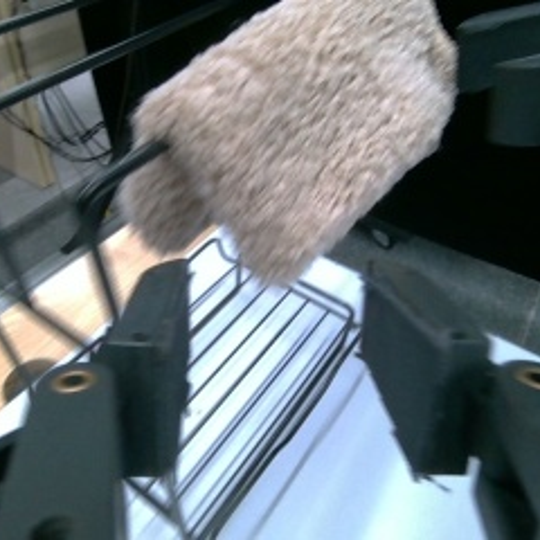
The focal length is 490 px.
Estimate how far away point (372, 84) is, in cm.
14.2
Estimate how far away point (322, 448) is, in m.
0.34
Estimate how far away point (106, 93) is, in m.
1.33
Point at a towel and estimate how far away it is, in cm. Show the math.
Position in the image: (291, 136)
Edges: (226, 40), (359, 218)
Size in the image = sqrt((359 - 226)^2 + (218 - 40)^2) = 222 px
Real size: about 6.0 cm
Distance = focal length * real size / size in the image = 490 * 6.0 / 222 = 13.2 cm
